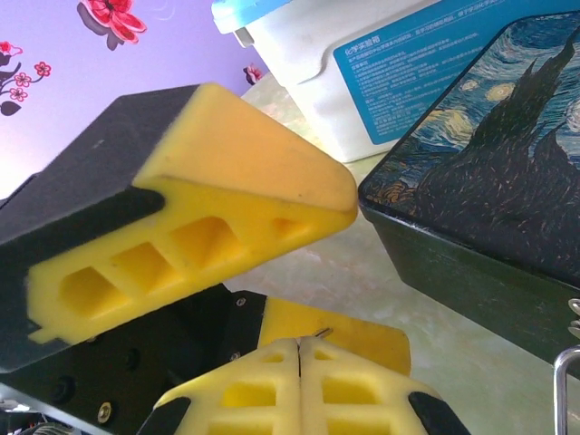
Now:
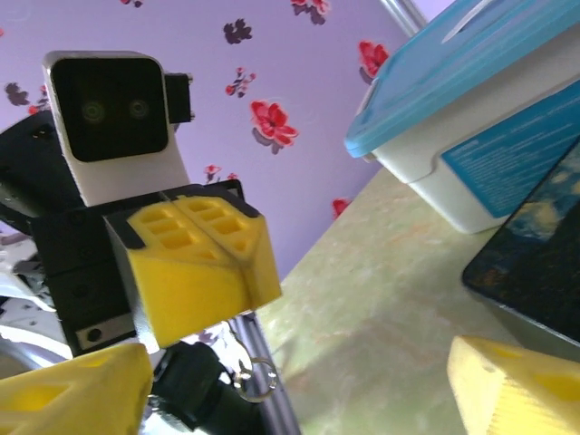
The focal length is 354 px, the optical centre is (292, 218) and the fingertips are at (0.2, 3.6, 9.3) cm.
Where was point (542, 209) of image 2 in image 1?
[453, 117]
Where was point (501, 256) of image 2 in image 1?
[408, 168]
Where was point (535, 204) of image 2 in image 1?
[444, 111]
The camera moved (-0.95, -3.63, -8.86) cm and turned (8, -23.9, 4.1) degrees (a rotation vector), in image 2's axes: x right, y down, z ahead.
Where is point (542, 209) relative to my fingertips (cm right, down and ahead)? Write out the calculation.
Same point in image 1: (453, 117)
Lens distortion: small
Corrected for the turn = (453, 117) rotated by (-8, 23.9, -4.1) degrees = (667, 123)
Parallax in x = 667 - 542 = 125 px
Pixels from centre = 667 - 292 = 375 px
Depth = (focal length * move right - pixels from centre * move ahead) / parallax = (354 * (-0.95) - 375 * (-8.86)) / 125 = (-336.3 - (-3322.5)) / 125 = 2986.2 / 125 = 23.9 cm
Right of the camera ~ 17.1 cm
Down from the camera ~ -0.6 cm
From the fingertips = (right, down, depth) - fingertips = (17.1, -0.6, 23.9) - (0.2, 3.6, 9.3) = (16.9, -4.2, 14.6) cm
Would the fingertips close on that exact spot? no
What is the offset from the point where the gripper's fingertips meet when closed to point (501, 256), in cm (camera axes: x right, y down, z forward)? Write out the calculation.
Same point in image 1: (408, 168)
Lens distortion: small
Corrected for the turn = (408, 168) rotated by (-8, 23.9, -4.1) degrees = (604, 195)
Parallax in x = 604 - 501 = 103 px
Pixels from centre = 604 - 292 = 312 px
Depth = (focal length * move right - pixels from centre * move ahead) / parallax = (354 * (-0.95) - 312 * (-8.86)) / 103 = (-336.3 - (-2764.32)) / 103 = 2428.02 / 103 = 23.6 cm
Right of the camera = (x - centre x) * depth / focal length = (501 - 292) * 23.6 / 354 = 13.9 cm
Down from the camera = (y - centre y) * depth / focal length = (256 - 218) * 23.6 / 354 = 2.5 cm
From the fingertips = (right, down, depth) - fingertips = (13.9, 2.5, 23.6) - (0.2, 3.6, 9.3) = (13.7, -1.1, 14.3) cm
Would the fingertips close on that exact spot? no
